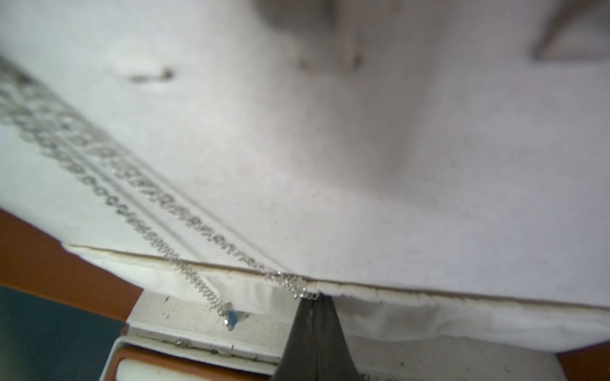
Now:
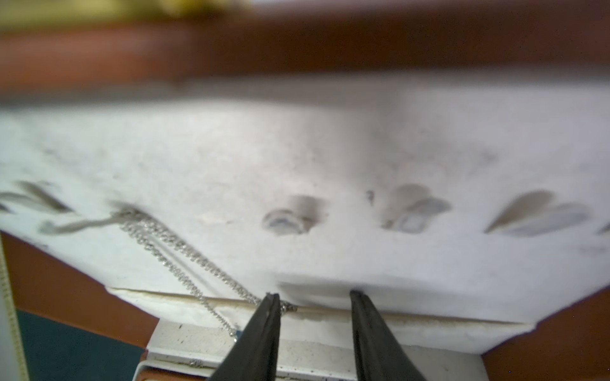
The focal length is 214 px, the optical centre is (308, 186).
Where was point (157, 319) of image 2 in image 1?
[141, 289]
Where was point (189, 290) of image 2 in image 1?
[164, 241]
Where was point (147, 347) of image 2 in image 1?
[127, 320]
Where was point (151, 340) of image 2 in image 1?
[132, 313]
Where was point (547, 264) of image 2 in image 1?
out of view
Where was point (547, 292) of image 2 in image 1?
out of view
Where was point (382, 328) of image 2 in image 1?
on the gripper
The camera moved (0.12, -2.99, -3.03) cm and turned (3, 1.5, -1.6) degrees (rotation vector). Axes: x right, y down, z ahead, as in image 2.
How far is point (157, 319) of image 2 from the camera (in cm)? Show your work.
Same point in image 1: (141, 289)
Lens distortion: small, but non-square pixels can throw off triangulation
Depth by eye ~ 16.6 cm
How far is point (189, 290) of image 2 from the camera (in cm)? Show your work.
Same point in image 1: (164, 241)
Lens distortion: small, but non-square pixels can throw off triangulation
Depth by eye ~ 12.2 cm
